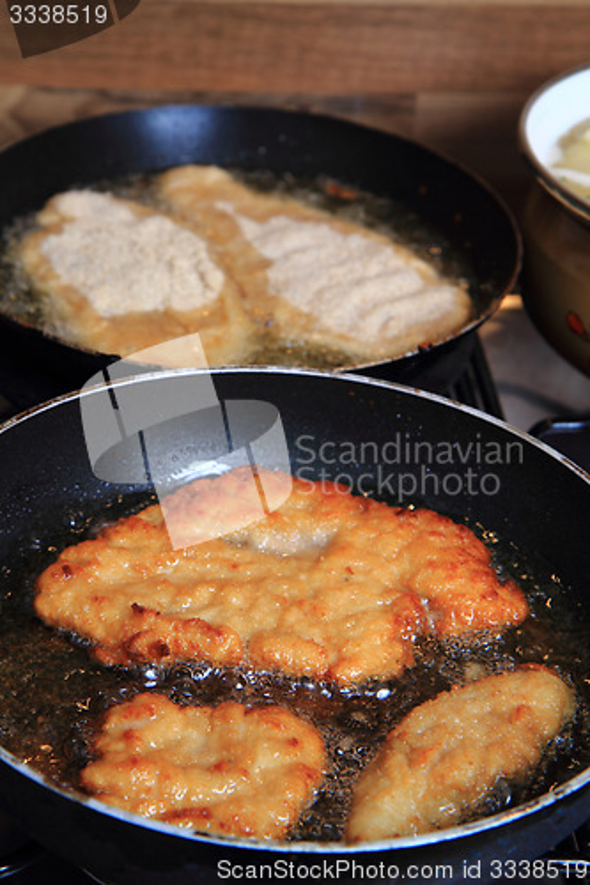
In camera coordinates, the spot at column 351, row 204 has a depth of 793 millimetres.
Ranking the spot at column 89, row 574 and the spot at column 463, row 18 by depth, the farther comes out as the spot at column 463, row 18.
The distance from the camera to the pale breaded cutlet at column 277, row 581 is 568 millimetres.
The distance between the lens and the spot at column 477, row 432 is 618 millimetres.
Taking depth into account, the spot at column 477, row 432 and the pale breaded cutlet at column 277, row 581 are 112 millimetres apart.
